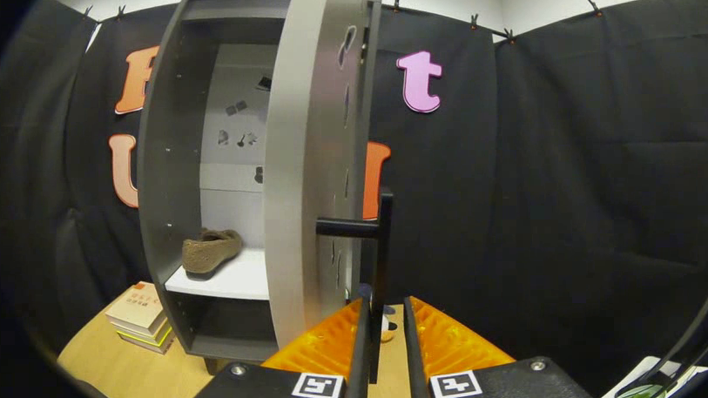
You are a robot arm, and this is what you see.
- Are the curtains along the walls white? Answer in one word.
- No
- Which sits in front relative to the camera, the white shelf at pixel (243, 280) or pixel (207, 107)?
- the white shelf at pixel (243, 280)
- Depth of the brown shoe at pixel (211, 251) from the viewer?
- 18.7 in
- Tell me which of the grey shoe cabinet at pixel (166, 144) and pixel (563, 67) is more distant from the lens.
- pixel (563, 67)
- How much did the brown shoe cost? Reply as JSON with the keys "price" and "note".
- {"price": null, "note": "The photo doesn't show what the shoe cost, so I can't tell."}
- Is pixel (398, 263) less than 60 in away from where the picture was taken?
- yes
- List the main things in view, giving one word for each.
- Cabinet, shoe, books, letters, curtains, gripper, table
